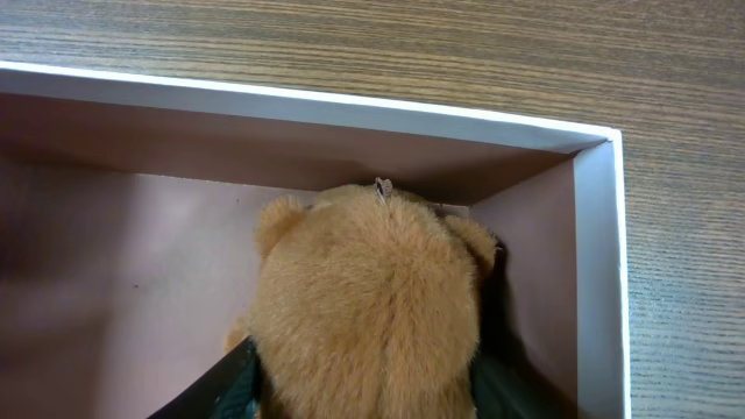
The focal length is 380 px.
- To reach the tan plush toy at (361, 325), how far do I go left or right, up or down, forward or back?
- Left by 0.1 centimeters, up by 1.7 centimeters, back by 1.2 centimeters
